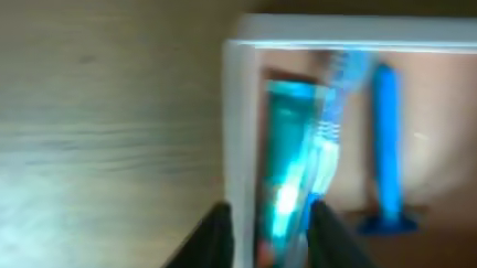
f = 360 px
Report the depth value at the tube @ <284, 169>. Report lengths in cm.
21.9
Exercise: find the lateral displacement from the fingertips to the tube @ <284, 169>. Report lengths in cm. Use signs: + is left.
-0.7
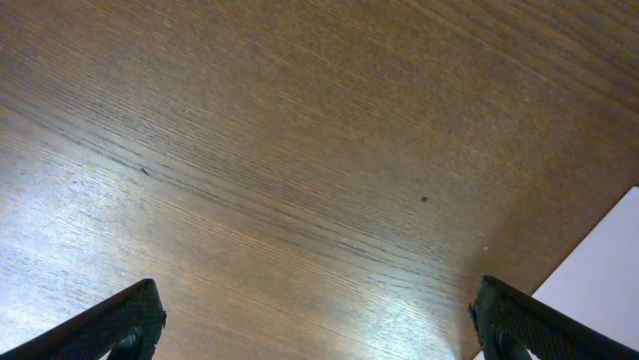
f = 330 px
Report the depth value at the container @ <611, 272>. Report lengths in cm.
22.6
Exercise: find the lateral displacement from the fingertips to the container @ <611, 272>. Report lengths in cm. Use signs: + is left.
-20.5
